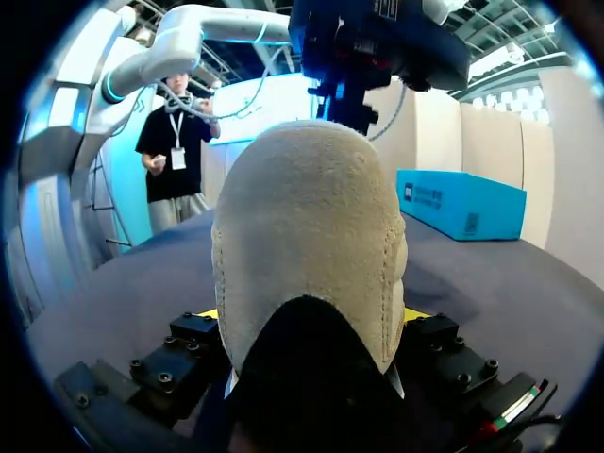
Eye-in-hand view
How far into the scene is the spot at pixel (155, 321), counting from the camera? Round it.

It's about 12 centimeters away.

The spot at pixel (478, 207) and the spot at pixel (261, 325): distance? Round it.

About 45 centimeters.

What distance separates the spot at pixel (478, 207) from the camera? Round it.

The camera is 31 centimeters from the spot at pixel (478, 207).

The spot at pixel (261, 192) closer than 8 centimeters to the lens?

yes

